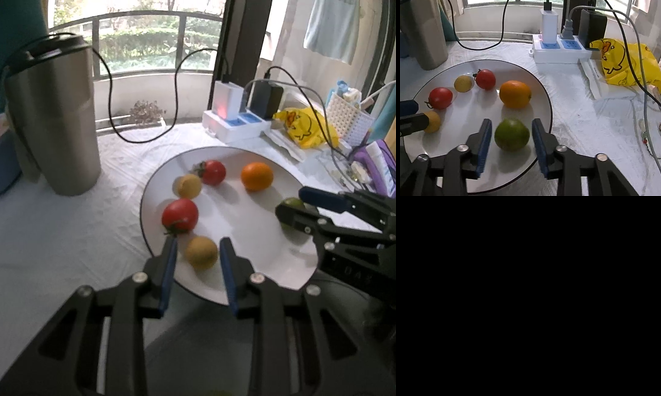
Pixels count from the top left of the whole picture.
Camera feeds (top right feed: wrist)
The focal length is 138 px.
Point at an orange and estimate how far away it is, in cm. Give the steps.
Position in the image: (514, 94)
Edges: (499, 93), (531, 96)
Size in the image = sqrt((531 - 499)**2 + (96 - 93)**2) = 32 px
True size ~ 3.7 cm
Depth = focal length * true size / size in the image = 138 * 3.7 / 32 = 16.0 cm
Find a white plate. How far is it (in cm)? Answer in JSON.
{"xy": [536, 83], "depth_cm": 16.1}
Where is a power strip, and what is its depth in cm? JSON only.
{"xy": [560, 49], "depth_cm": 21.9}
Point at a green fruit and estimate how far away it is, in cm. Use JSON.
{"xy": [511, 134], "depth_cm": 10.9}
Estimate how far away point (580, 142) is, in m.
0.130
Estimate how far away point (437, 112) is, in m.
0.167
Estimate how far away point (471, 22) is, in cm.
177.3
